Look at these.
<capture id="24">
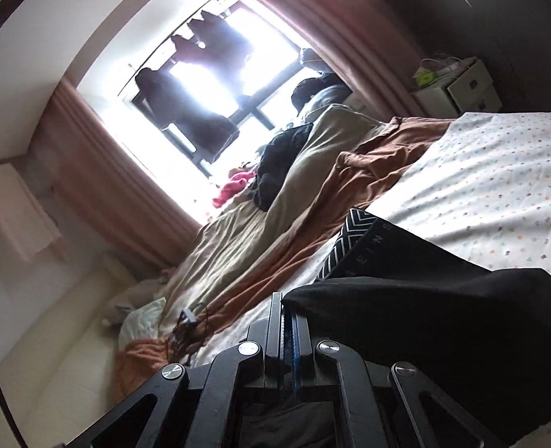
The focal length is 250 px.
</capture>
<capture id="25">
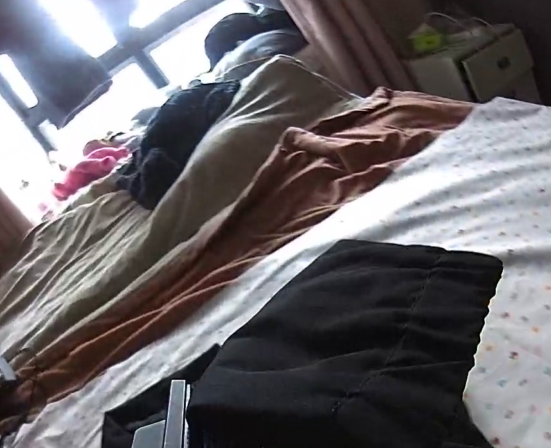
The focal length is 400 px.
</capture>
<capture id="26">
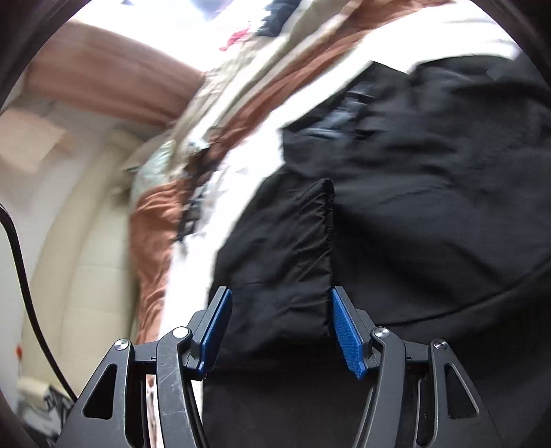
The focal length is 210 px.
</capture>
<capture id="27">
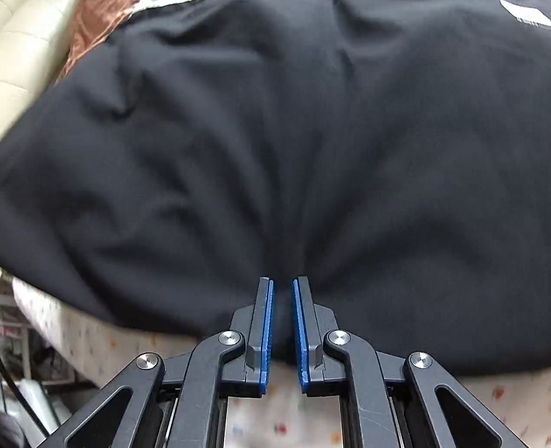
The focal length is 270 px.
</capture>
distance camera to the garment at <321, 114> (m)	0.13
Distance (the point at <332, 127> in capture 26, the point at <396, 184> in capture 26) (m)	0.12
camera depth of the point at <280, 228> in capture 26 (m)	0.18
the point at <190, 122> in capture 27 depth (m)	0.14
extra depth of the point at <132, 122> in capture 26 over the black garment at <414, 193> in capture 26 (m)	0.90
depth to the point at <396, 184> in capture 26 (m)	0.13
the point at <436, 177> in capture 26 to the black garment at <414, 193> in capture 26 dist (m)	0.02
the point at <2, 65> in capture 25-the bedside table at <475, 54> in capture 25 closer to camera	bedside table at <475, 54> in capture 25
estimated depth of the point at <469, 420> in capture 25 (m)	0.24
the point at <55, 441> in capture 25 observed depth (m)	0.46
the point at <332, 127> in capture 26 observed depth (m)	0.21
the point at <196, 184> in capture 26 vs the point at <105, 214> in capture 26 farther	point at <105, 214> in capture 26
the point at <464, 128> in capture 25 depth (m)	0.60
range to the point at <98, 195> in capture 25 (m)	1.28
